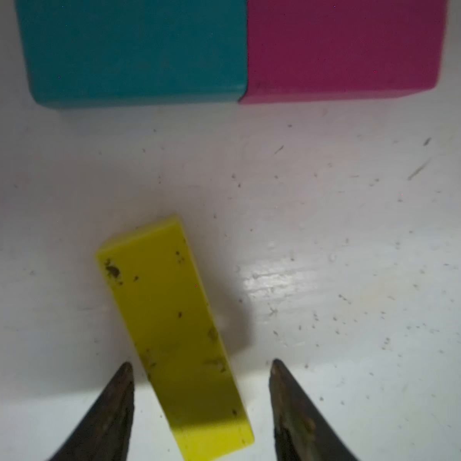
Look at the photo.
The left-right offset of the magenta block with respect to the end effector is 36 millimeters right.
